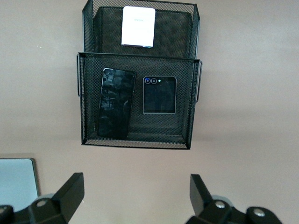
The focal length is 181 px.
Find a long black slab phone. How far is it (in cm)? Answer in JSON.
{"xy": [115, 102], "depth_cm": 39.5}
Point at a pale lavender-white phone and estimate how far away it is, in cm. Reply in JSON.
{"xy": [138, 26], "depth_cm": 42.5}
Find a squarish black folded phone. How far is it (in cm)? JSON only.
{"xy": [159, 95], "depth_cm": 39.1}
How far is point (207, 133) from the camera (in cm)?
56.5
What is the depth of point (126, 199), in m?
0.611
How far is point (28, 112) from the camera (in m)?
0.539
